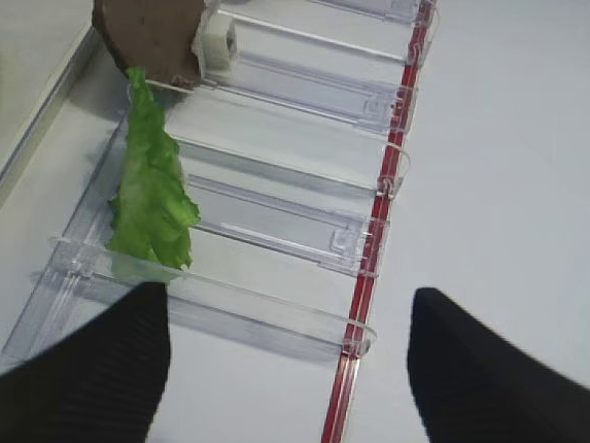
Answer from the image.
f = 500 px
the depth at the spot at pixel x=78, y=195?

32.1 centimeters.

please estimate depth for the spot at pixel x=214, y=222

31.9 centimeters.

Which one is farther, camera-wise: the spot at pixel x=250, y=333 or the spot at pixel x=82, y=33?

The spot at pixel x=82, y=33.

What's the 3D distance the spot at pixel x=467, y=275 to the spot at pixel x=250, y=333?

13.8 centimeters.

